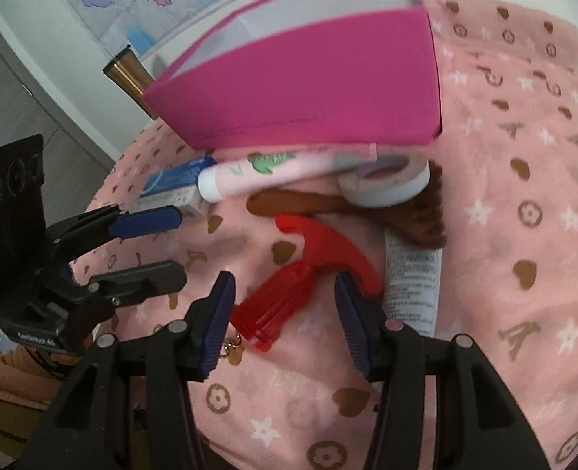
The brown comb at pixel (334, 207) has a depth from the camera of 6 inches.
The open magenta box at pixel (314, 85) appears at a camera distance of 6 inches.
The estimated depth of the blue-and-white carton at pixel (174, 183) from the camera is 9 inches.
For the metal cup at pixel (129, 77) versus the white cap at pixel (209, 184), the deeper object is the metal cup.
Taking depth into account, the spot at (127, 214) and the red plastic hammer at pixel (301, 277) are 5 inches apart.
